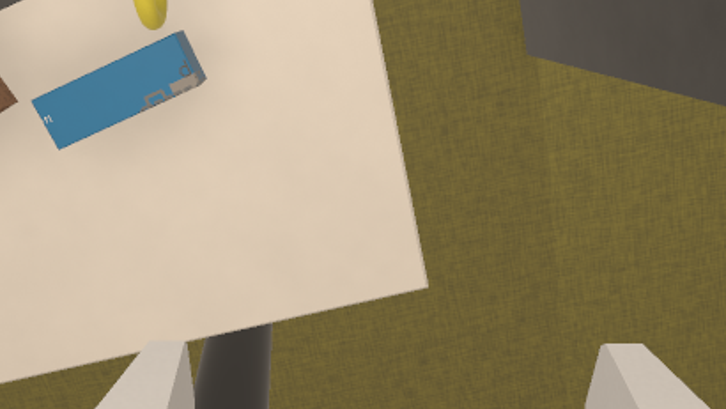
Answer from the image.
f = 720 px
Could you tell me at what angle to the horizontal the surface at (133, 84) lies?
0°
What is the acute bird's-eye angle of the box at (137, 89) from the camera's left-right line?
23°
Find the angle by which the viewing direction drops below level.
73°
